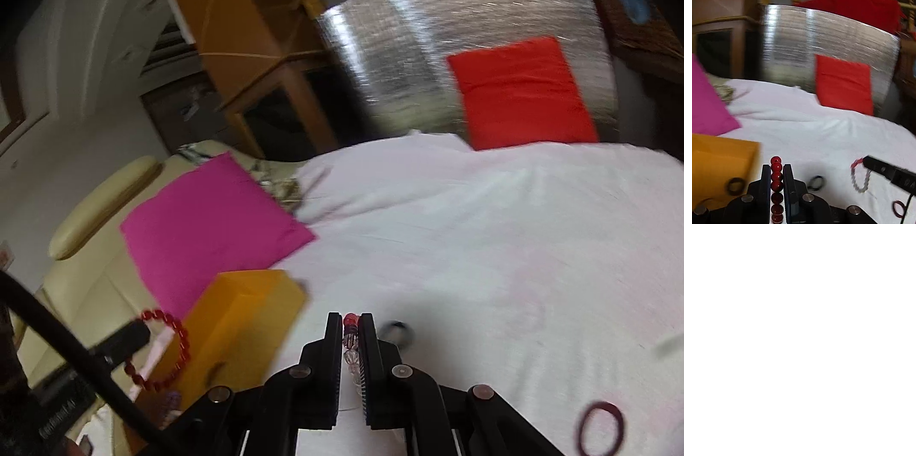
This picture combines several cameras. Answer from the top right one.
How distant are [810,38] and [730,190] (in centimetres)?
98.3

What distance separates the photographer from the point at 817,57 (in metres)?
0.99

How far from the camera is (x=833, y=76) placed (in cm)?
94.3

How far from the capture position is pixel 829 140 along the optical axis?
0.51 m

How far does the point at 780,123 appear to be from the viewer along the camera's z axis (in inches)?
22.00

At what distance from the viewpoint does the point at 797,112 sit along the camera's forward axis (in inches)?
24.74

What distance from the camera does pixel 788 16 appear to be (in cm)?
87.3

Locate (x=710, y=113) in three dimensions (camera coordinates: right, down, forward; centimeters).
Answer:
(-28.2, 0.0, 39.7)

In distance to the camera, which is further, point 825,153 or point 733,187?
point 825,153

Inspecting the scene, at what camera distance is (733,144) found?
0.32 meters

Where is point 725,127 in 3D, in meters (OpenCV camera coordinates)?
(-0.251, 0.045, 0.440)

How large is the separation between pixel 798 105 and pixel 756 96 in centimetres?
18.4

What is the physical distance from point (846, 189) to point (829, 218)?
1.020 ft

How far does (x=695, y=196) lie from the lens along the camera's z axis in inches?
8.23

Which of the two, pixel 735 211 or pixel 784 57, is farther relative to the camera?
pixel 784 57

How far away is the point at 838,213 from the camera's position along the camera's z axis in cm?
6.7

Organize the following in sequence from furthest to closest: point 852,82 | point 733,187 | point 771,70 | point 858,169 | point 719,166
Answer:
1. point 771,70
2. point 852,82
3. point 858,169
4. point 719,166
5. point 733,187

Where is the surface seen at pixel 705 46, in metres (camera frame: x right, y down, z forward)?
(-0.580, -0.439, 0.737)

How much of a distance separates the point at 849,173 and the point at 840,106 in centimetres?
53.3

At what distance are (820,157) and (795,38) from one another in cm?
83.0

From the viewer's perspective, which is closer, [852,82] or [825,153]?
[825,153]

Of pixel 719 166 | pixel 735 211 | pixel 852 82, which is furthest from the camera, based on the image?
pixel 852 82

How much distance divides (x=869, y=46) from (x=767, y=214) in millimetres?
1150
